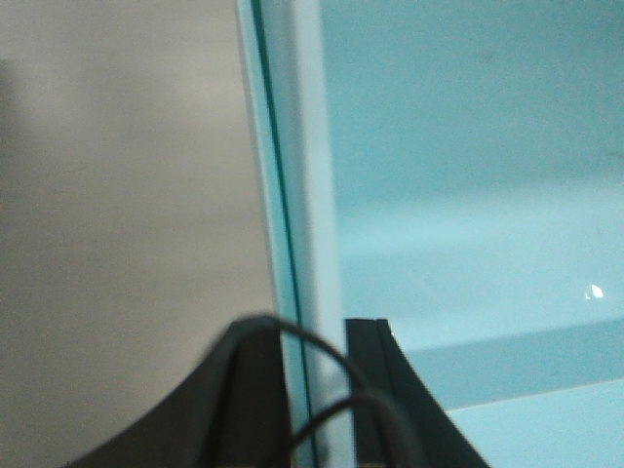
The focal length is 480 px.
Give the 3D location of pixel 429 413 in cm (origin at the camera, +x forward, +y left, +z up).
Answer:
(7.7, -2.0, -3.2)

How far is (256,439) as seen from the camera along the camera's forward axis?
0.241 feet

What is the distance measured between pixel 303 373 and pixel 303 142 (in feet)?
0.14

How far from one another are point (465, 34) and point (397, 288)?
114 mm

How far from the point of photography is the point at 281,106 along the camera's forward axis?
0.288ft

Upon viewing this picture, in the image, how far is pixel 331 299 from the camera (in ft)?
0.26

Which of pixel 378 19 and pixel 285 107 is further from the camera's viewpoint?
pixel 378 19

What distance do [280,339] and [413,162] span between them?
0.473ft

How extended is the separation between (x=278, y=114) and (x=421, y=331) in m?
0.15

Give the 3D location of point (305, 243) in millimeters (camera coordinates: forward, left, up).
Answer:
(84, -1, -5)

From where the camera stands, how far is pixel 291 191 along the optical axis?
89 millimetres

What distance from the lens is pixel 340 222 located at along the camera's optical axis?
23.4 cm

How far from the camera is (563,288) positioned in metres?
0.21

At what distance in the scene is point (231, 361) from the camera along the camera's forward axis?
0.09 m

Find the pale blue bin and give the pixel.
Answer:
[468,195]

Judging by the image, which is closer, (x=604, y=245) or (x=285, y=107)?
(x=285, y=107)

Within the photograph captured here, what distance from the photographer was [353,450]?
0.07 metres

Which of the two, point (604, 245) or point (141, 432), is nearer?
point (141, 432)
